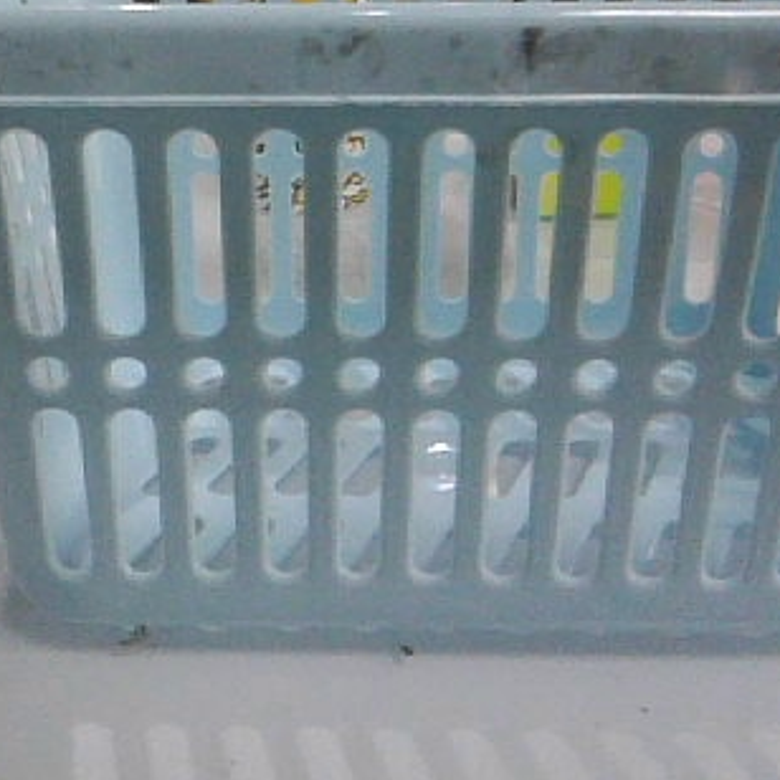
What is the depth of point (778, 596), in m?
0.33
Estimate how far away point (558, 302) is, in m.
0.29
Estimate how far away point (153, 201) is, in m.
0.28
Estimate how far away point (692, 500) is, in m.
0.32
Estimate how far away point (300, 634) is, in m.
0.35
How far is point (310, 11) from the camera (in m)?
0.24
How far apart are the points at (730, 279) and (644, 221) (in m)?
0.03
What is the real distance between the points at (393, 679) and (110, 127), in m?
0.17
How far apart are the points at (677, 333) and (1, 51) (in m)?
0.17
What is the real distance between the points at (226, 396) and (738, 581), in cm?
14.5
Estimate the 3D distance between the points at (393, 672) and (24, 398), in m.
0.12
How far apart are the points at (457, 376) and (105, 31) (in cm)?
11.8
